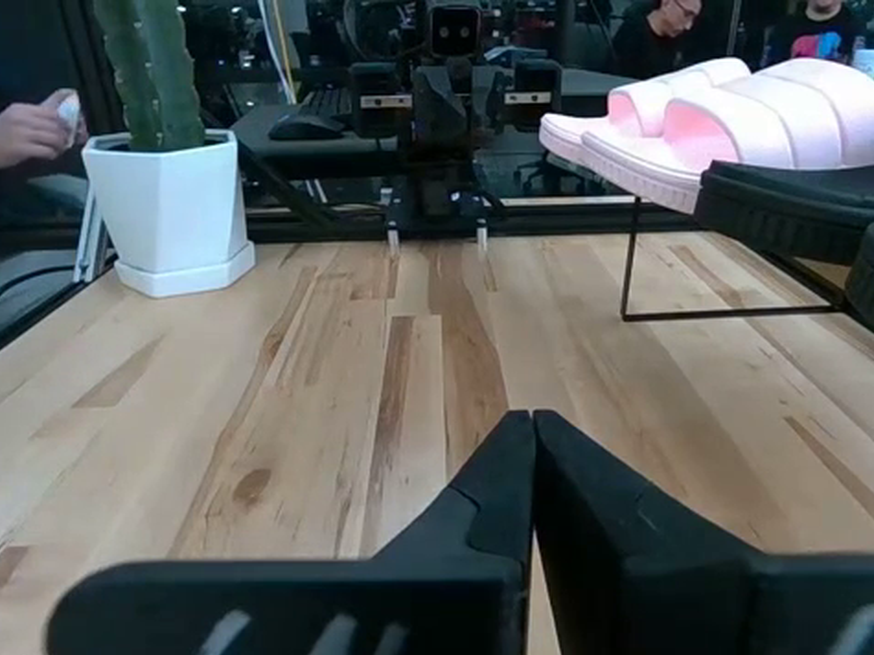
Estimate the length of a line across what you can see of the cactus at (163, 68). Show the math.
True size ≈ 6.6 cm
Edge pixels: (116, 81), (191, 62)
Apparent size = √((191 - 116)² + (81 - 62)²) = 77 px
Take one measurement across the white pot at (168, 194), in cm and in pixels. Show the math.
True size ≈ 13.5 cm
Edge pixels: (160, 152), (182, 292)
Apparent size = √((182 - 160)² + (292 - 152)²) = 142 px
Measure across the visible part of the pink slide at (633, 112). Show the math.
True size ≈ 10.8 cm
Edge pixels: (543, 143), (749, 73)
Apparent size = √((749 - 543)² + (143 - 73)²) = 218 px
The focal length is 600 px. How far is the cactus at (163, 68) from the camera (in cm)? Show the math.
Depth = focal length × true size / apparent size = 600 × 6.6 / 77 = 51.4 cm
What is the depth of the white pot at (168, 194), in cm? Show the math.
Depth = focal length × true size / apparent size = 600 × 13.5 / 142 = 57.0 cm
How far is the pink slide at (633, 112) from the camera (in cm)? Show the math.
Depth = focal length × true size / apparent size = 600 × 10.8 / 218 = 29.7 cm
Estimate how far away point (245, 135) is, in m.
1.048
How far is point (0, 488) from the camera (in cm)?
33.4
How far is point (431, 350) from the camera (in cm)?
48.0
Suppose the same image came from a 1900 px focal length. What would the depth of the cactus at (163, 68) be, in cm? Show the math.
Depth = focal length × true size / apparent size = 1900 × 6.6 / 77 = 162.9 cm
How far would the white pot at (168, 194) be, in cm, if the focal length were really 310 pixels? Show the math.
Depth = focal length × true size / apparent size = 310 × 13.5 / 142 = 29.5 cm
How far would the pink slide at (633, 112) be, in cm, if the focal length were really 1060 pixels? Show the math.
Depth = focal length × true size / apparent size = 1060 × 10.8 / 218 = 52.5 cm
